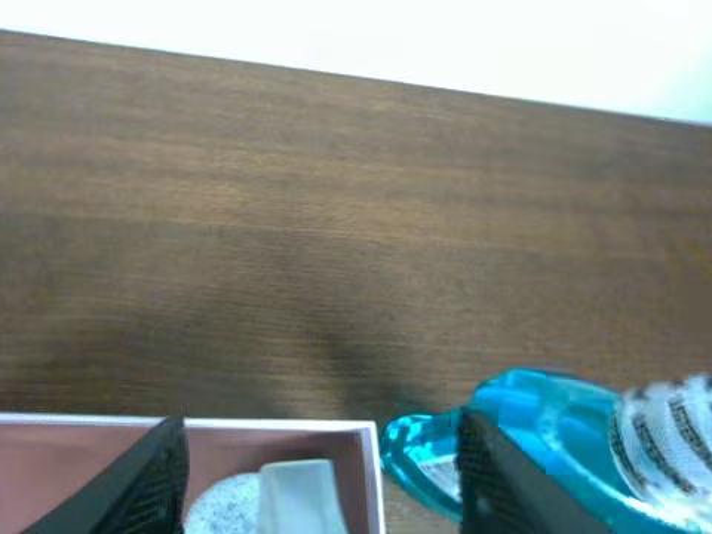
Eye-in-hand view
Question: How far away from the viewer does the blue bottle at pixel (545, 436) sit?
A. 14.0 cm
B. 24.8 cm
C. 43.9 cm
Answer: A. 14.0 cm

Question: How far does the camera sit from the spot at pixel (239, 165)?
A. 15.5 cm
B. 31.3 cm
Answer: B. 31.3 cm

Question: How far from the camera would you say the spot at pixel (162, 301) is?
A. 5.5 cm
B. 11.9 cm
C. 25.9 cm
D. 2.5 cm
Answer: C. 25.9 cm

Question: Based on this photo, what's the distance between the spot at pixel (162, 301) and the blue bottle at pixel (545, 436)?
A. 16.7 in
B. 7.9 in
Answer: B. 7.9 in

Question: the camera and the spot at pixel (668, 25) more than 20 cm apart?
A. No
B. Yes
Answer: B. Yes

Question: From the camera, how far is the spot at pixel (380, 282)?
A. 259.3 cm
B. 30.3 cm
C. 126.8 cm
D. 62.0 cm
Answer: B. 30.3 cm

